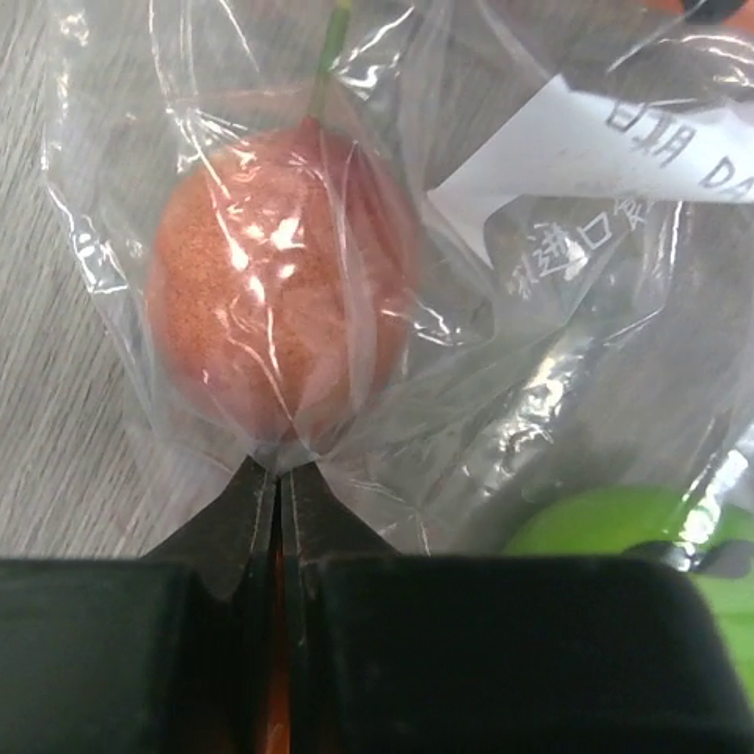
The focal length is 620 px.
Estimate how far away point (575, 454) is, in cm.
18.1
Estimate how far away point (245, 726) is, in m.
0.072
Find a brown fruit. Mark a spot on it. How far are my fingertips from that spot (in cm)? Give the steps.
Where the fingertips would meet: pixel (277, 458), depth ≈ 14.9 cm
Brown fruit: pixel (283, 274), depth ≈ 11.6 cm
Forward = object depth - fingertip depth = 11.6 - 14.9 = -3.3 cm
Right of the fingertips ≈ 0.2 cm
Down from the fingertips ≈ -3.8 cm
Straight-line distance = √(forward² + right² + down²) = √((-3.3)² + 0.2² + (-3.8)²) = 5.0 cm
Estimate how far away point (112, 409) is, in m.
0.172
